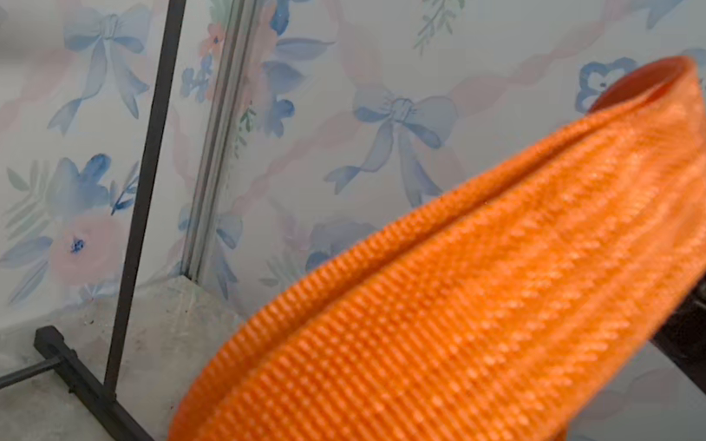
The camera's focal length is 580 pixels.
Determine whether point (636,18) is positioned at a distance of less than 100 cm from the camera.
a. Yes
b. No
a
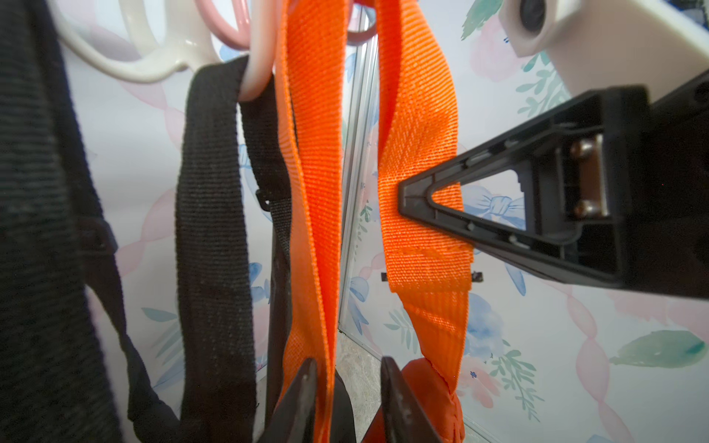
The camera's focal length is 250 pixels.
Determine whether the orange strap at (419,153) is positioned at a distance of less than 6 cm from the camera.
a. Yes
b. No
b
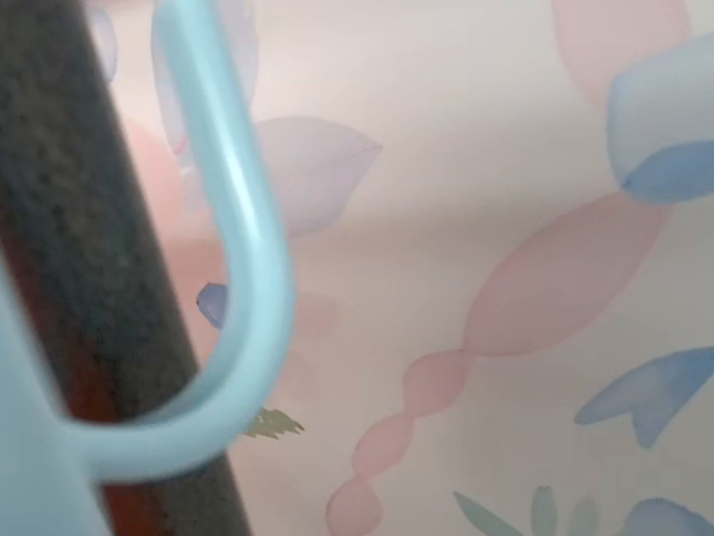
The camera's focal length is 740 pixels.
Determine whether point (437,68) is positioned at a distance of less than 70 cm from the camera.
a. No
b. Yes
b
